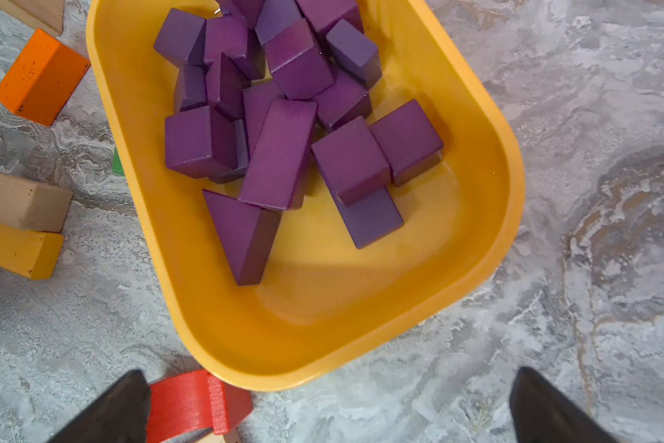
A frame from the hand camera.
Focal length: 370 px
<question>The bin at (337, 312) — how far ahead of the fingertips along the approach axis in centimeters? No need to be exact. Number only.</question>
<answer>9</answer>
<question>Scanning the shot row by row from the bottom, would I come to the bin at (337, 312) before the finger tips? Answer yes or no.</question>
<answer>no</answer>
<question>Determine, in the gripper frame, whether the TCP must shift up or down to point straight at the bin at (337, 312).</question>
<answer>down</answer>
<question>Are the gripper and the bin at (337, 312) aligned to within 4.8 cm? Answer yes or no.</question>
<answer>no</answer>
